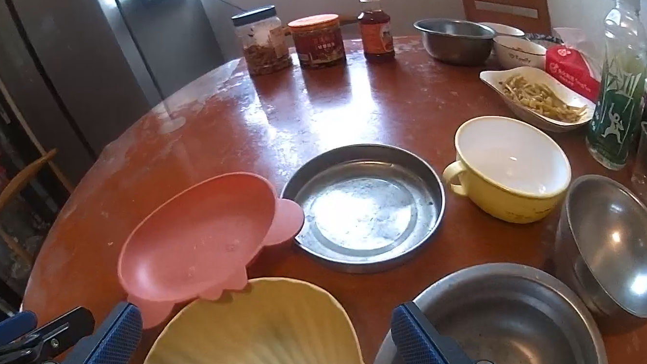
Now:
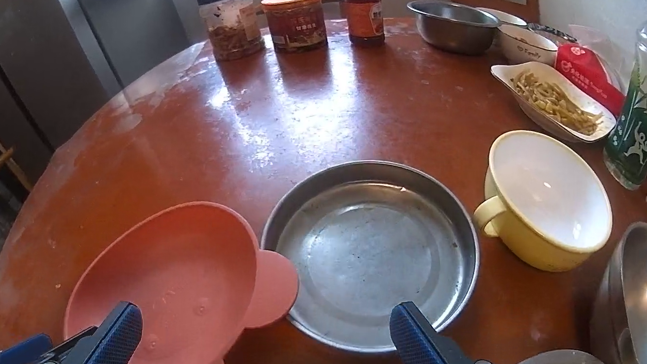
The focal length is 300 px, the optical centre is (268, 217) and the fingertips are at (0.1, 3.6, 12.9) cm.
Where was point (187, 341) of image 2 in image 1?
[218, 267]
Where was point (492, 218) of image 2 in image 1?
[457, 177]
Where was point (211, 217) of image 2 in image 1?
[242, 181]
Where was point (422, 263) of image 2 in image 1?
[403, 215]
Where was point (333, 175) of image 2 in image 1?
[337, 154]
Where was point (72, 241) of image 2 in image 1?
[123, 210]
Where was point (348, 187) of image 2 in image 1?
[349, 165]
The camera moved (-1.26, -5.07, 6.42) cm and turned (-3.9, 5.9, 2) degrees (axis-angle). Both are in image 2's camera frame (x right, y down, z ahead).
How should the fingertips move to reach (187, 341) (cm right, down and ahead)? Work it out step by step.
Same point in image 1: (218, 267)
Lens distortion: too large to triangulate
Depth by eye ~ 17.3 cm
Right of the camera ~ -5.2 cm
Down from the camera ~ 7.8 cm
Offset = (right, down, depth) - fingertips = (-5.2, 7.8, 17.3) - (0.1, 3.6, 12.9) = (-5.3, 4.2, 4.4) cm
If I closed now, would that point be between the fingertips? no
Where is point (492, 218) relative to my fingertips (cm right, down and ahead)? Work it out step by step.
Same point in image 1: (457, 177)
Lens distortion: too large to triangulate
Depth by eye ~ 14.3 cm
Right of the camera ~ 13.4 cm
Down from the camera ~ 0.0 cm
Offset = (right, down, depth) - fingertips = (13.4, 0.0, 14.3) - (0.1, 3.6, 12.9) = (13.3, -3.6, 1.4) cm
If I closed now, would that point be between the fingertips? no
